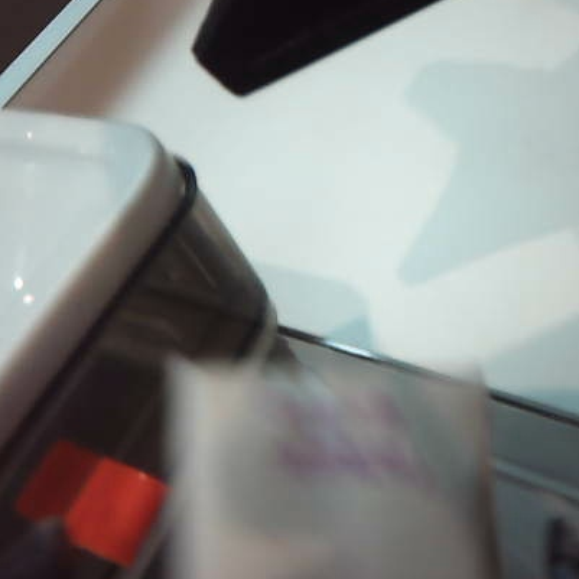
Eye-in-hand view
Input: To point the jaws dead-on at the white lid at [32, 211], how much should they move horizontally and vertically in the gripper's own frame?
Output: You'd move 59 mm to the left and 27 mm up.
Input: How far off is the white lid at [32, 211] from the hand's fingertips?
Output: Close to 87 mm.
